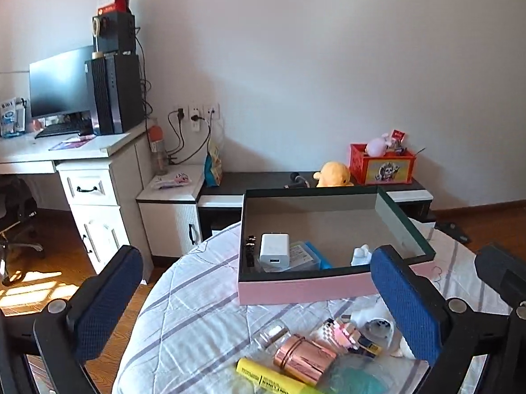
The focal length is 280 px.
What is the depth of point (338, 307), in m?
0.321
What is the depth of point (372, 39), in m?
1.292
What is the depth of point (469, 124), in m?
1.429
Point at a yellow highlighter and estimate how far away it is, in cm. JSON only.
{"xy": [294, 390], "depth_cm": 19.8}
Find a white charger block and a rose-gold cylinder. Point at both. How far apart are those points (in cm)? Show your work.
White charger block: at (274, 243), depth ~ 37.0 cm
Rose-gold cylinder: at (301, 358), depth ~ 21.8 cm
Offset in the image plane ~ 8.2 cm
Depth offset = 37.0 - 21.8 = 15.2 cm
Straight-line distance = sqrt(offset in the image plane**2 + depth offset**2) = sqrt(8.2**2 + 15.2**2) = 17.3 cm
